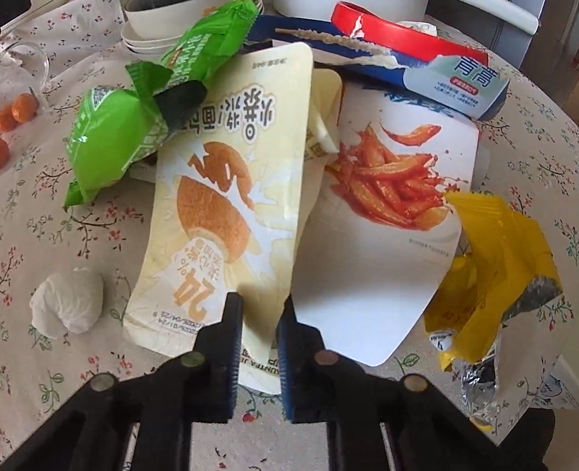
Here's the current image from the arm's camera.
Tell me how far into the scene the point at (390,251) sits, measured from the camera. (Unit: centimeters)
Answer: 11.8 centimeters.
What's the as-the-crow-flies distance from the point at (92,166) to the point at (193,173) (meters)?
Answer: 0.049 meters.
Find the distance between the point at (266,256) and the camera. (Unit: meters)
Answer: 0.109 meters.
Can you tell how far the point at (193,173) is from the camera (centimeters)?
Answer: 12.6 centimeters.
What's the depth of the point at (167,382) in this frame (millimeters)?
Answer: 64 millimeters.
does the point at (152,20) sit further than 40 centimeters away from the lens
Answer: No.
